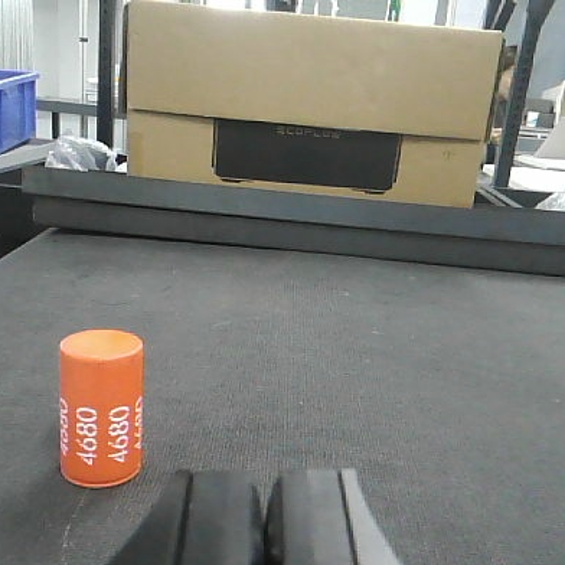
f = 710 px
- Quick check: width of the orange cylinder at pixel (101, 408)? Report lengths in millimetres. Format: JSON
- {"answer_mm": 44}
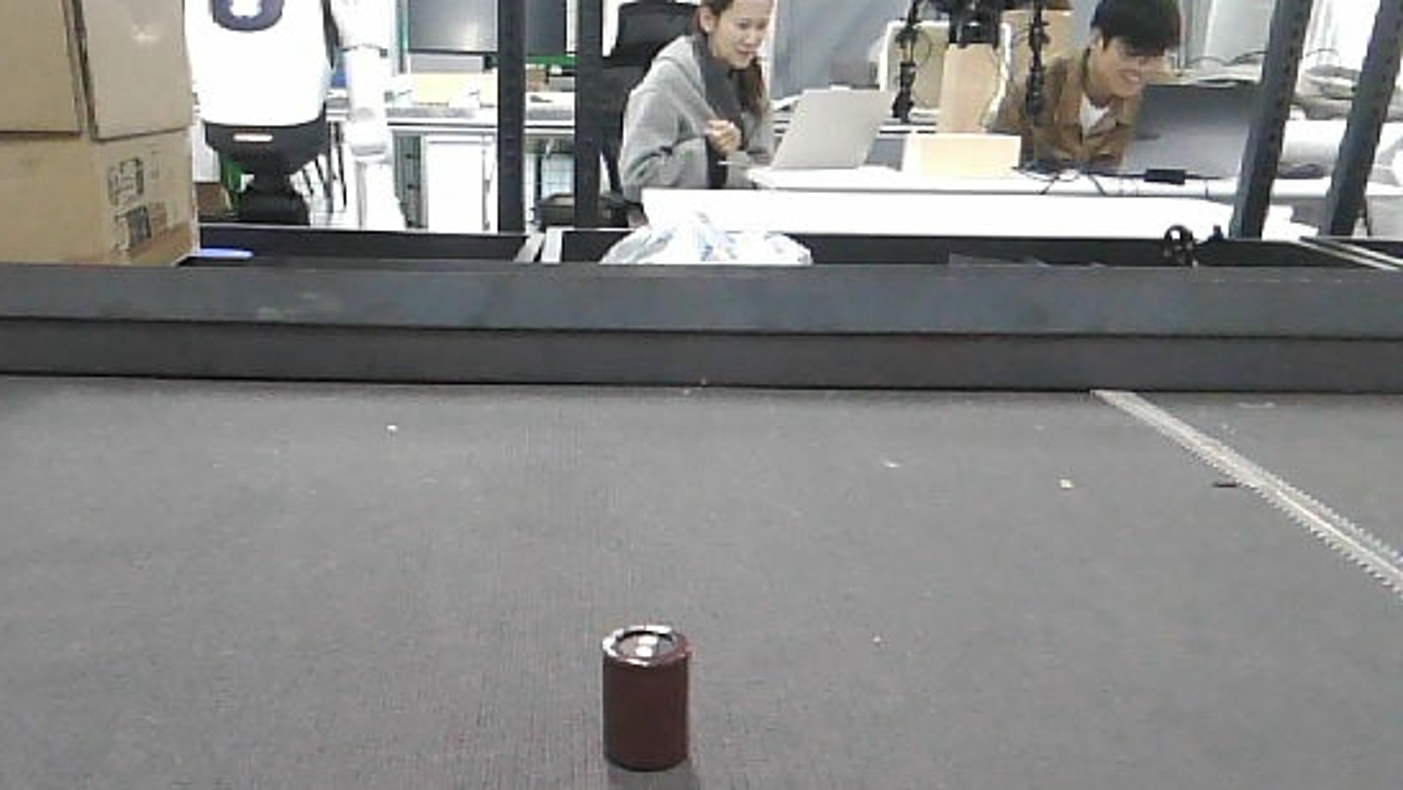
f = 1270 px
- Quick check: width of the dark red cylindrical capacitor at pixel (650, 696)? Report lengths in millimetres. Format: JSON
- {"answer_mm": 28}
